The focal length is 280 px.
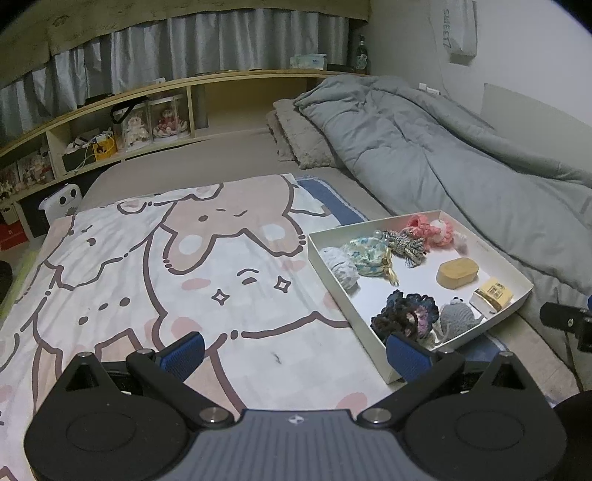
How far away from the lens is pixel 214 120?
1.26 meters

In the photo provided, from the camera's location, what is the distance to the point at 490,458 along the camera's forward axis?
36mm

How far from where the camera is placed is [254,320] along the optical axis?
373mm

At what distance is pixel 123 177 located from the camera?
2.707 ft

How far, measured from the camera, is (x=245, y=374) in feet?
0.99

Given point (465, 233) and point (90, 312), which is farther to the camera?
point (465, 233)

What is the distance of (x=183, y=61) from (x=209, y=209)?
1.07 meters

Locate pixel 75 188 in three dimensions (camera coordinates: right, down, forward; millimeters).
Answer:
(-987, -363, 903)

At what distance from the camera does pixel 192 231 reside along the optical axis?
21.21 inches

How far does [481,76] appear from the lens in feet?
2.27

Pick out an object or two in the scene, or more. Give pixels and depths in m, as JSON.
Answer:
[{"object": "cartoon blanket", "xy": [148, 266], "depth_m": 0.449}]

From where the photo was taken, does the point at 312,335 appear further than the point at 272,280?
No

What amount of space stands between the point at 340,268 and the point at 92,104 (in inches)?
47.70

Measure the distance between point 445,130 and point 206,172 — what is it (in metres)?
0.81

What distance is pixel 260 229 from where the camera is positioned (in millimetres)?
545

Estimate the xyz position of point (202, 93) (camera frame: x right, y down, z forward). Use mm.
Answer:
(-475, -901, 1142)

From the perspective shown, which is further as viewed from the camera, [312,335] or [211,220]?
[211,220]

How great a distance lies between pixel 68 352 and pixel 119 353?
9.6cm
